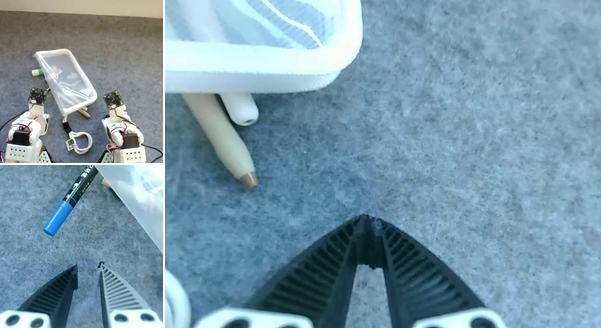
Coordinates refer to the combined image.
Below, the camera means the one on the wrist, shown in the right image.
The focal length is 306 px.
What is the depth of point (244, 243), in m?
0.126
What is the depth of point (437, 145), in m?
0.142
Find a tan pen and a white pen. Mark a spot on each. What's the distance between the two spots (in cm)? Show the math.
Tan pen: pixel (223, 140), depth ≈ 12.4 cm
White pen: pixel (238, 109), depth ≈ 12.5 cm
Offset in the image plane ≈ 1.4 cm
Depth offset = 12.5 - 12.4 = 0.1 cm
Straight-line distance = sqrt(offset in the image plane^2 + depth offset^2) = sqrt(1.4^2 + 0.1^2) = 1.4 cm
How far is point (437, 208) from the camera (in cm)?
13.8
